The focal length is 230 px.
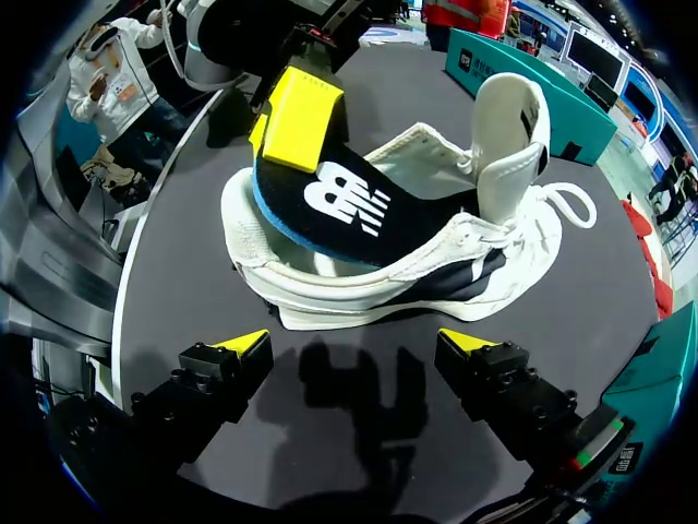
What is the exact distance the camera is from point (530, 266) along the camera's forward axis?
0.15 meters

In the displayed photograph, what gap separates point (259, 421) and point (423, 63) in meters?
0.81

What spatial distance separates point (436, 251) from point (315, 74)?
0.09 meters

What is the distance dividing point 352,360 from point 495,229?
140 mm

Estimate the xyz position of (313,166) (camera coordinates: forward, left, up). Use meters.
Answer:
(0.080, 0.015, 0.031)

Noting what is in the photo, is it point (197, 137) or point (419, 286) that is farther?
point (197, 137)

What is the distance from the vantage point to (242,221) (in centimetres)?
9.3

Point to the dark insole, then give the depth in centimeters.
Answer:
(349,207), 9.0 centimeters

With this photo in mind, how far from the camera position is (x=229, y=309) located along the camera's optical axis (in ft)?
0.63

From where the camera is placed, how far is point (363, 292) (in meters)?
0.11

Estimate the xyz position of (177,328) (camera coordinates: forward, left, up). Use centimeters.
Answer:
(18.1, 18.7, -8.1)

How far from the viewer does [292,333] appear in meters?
0.18

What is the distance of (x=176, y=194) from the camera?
0.27 m

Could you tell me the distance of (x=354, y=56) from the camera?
0.51m

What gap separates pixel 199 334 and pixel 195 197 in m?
0.19

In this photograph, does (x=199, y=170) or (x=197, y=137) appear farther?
(x=197, y=137)

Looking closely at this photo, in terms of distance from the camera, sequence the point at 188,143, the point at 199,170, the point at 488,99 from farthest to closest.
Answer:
the point at 188,143, the point at 199,170, the point at 488,99

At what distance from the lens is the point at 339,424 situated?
0.14 metres
